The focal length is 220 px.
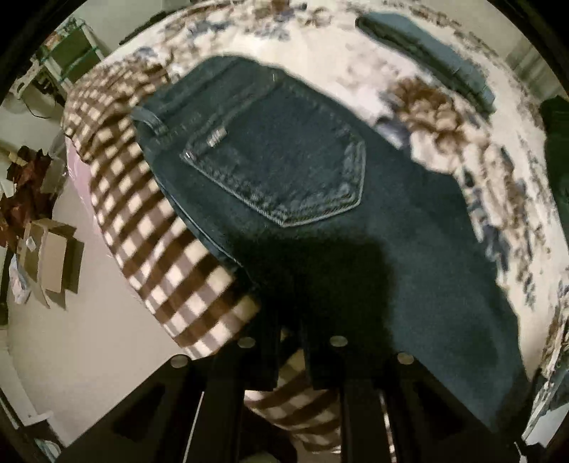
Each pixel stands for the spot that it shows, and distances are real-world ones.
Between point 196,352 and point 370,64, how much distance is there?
448 mm

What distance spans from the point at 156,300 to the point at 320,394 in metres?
0.18

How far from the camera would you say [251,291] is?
178mm

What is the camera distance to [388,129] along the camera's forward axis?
217 millimetres

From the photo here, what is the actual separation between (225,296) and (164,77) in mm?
323

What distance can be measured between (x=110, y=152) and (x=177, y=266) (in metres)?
0.19

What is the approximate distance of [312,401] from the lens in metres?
0.16

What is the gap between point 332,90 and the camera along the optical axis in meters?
0.22

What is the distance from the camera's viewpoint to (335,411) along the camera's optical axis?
0.522 feet

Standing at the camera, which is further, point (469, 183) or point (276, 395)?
point (469, 183)

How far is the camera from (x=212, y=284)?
0.583 ft

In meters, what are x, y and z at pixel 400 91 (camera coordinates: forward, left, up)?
(0.233, -0.168, 0.222)

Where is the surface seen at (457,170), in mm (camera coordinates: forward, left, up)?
(214, -229, 96)

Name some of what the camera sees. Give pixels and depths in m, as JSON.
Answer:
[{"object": "bed", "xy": [461, 149], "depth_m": 0.222}]

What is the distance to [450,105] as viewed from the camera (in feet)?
0.78

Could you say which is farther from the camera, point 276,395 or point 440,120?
point 440,120

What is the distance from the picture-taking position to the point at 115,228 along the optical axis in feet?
0.63
